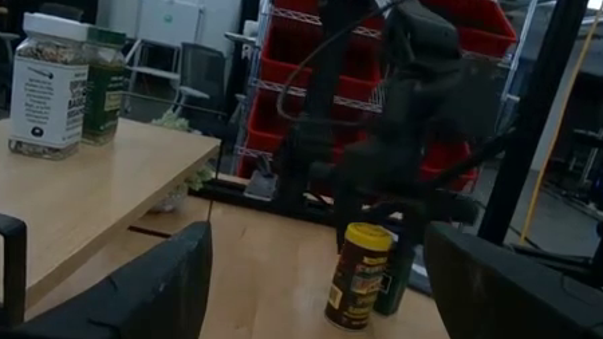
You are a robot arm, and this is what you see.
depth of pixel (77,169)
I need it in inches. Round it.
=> Maybe 13 inches.
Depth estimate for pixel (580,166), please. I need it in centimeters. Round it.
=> 505 centimeters or so.
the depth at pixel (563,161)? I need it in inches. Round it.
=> Roughly 201 inches.
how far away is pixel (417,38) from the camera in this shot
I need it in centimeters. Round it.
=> The depth is 46 centimeters.
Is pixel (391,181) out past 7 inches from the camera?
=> Yep
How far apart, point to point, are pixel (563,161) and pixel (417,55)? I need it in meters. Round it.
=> They're about 5.47 meters apart.
